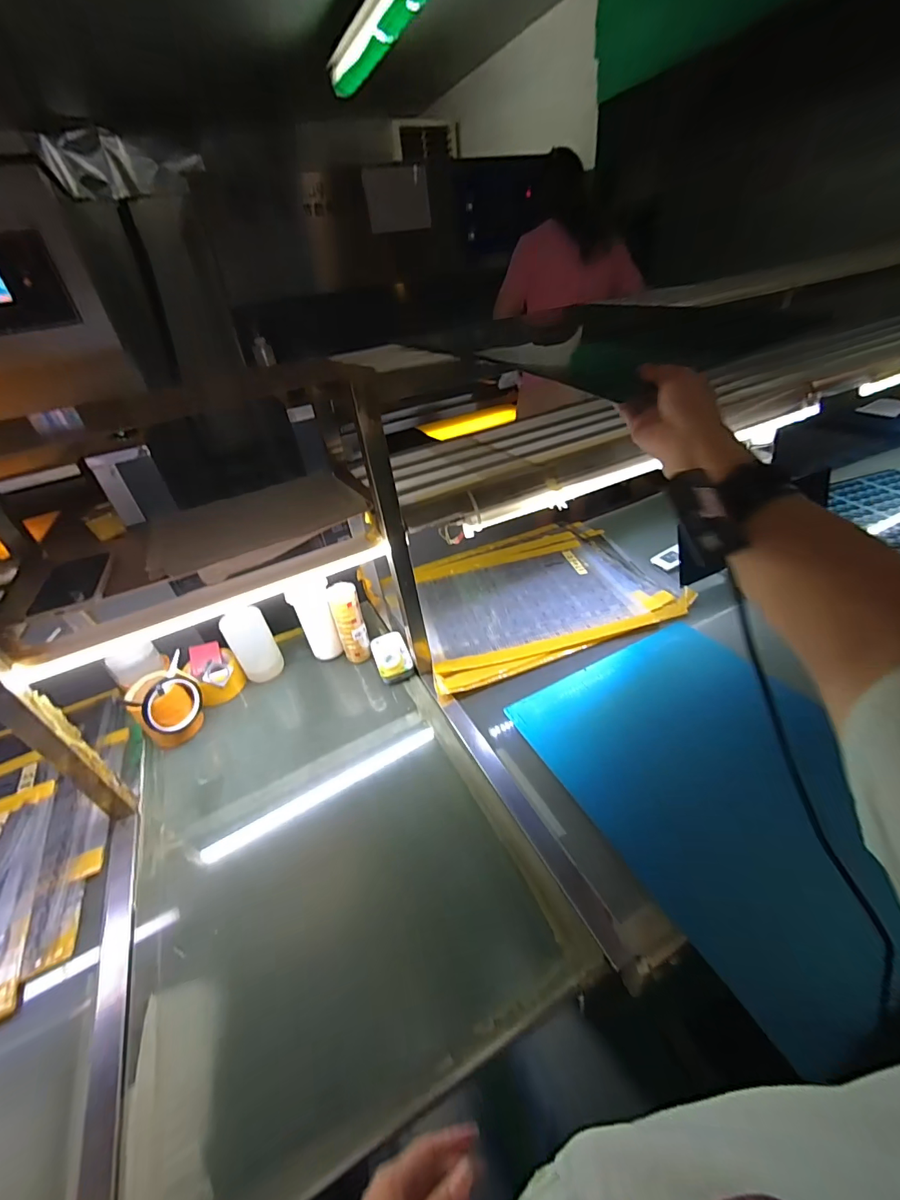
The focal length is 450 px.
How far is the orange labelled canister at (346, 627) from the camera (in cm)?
86.7
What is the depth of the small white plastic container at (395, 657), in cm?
88.9
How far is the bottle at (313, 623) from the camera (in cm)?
87.1
